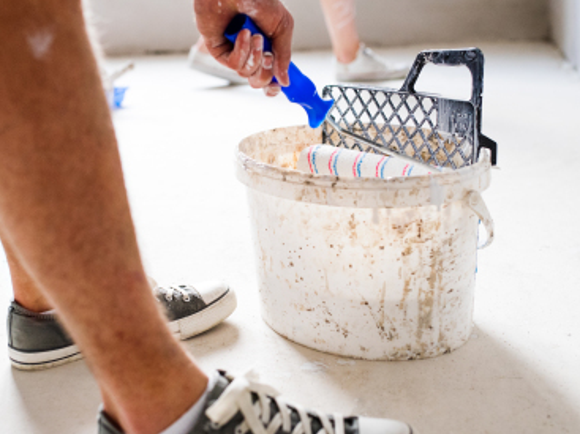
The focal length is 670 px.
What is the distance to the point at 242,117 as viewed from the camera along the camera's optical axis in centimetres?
227

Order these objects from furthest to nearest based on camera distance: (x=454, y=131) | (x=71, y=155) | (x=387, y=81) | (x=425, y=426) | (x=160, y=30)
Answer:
(x=160, y=30) > (x=387, y=81) > (x=454, y=131) > (x=425, y=426) > (x=71, y=155)

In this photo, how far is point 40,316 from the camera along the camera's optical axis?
0.89 metres

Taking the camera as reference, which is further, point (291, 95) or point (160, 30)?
point (160, 30)

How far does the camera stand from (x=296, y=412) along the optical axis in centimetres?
67

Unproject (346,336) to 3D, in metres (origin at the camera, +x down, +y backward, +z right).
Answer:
(0.16, -0.89, 0.08)

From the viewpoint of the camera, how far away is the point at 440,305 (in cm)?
87

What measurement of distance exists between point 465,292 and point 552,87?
1924 mm

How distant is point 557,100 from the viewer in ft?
7.72

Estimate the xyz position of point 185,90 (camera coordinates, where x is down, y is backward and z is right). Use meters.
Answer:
(-0.52, -2.78, -0.43)

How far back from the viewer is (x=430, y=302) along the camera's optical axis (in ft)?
2.81

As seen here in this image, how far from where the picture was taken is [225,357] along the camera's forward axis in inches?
36.5

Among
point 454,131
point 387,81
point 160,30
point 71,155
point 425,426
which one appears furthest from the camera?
point 160,30

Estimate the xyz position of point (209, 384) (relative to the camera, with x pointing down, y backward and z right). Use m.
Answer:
(0.16, -0.64, -0.08)

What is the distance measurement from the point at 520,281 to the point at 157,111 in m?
1.68

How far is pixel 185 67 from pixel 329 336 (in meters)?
2.73

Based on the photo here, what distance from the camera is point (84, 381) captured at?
0.88 metres

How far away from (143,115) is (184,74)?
2.76 feet

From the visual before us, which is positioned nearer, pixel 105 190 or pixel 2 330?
pixel 105 190

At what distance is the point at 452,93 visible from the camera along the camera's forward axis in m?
2.47

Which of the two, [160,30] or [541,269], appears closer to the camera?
[541,269]

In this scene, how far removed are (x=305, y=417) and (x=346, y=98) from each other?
54 cm

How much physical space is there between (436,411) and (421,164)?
0.32 m
